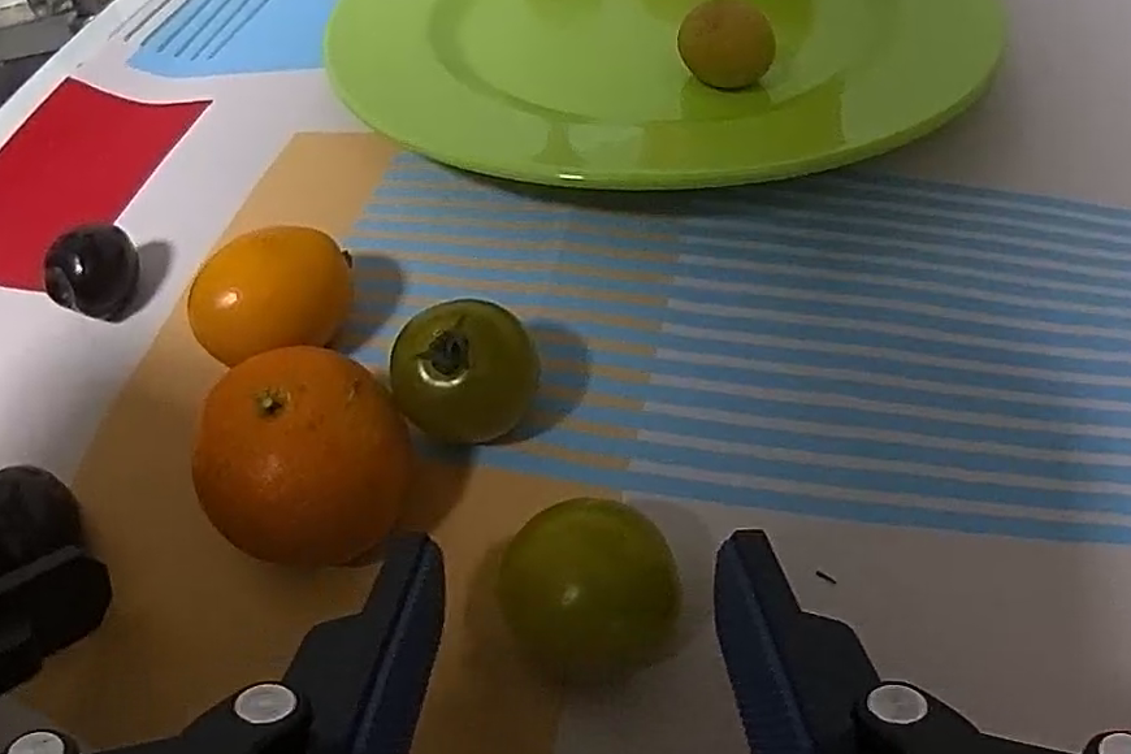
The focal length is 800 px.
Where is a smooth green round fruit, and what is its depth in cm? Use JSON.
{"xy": [590, 584], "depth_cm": 11.2}
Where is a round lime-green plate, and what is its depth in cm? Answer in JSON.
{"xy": [437, 68], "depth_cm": 22.6}
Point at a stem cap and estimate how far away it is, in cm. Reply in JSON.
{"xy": [450, 349], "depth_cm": 13.8}
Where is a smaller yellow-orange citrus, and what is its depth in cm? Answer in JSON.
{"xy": [268, 295], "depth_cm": 15.5}
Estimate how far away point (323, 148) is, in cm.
22.7
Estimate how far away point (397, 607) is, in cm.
9.5
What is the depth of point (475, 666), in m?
0.127
